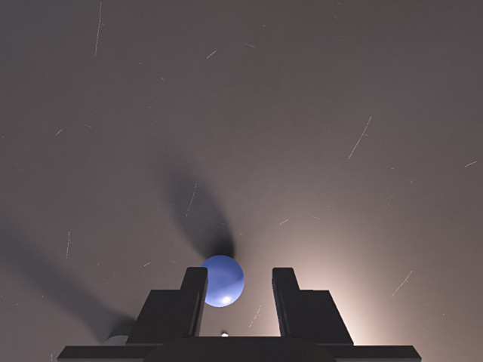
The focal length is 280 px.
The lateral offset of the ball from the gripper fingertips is 1.8 cm left.
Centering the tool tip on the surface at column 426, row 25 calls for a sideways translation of 15.4 cm right.
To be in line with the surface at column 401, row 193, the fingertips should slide 16.8 cm right.
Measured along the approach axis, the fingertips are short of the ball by 12.3 cm.
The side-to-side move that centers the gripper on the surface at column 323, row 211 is 9.2 cm right.
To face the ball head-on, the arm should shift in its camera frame down.
